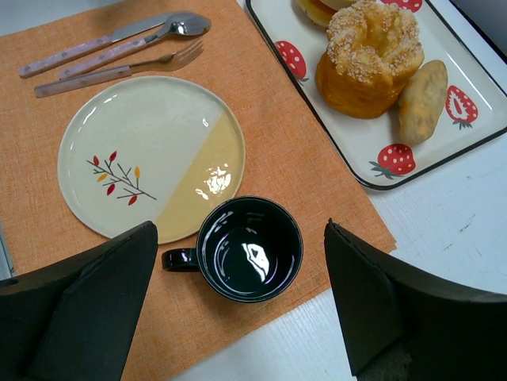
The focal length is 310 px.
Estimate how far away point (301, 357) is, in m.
0.309
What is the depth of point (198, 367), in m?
0.298
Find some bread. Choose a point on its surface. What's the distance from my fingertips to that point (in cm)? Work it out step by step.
Where the fingertips would meet: pixel (240, 229), depth ≈ 14.9 cm
Bread: pixel (374, 53), depth ≈ 33.9 cm
Ahead = object depth - fingertip depth = 33.9 - 14.9 = 19.0 cm
Right of the fingertips ≈ 13.9 cm
Down from the fingertips ≈ -17.2 cm
Straight-line distance = √(ahead² + right² + down²) = √(19.0² + 13.9² + (-17.2)²) = 29.2 cm
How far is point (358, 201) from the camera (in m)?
0.344
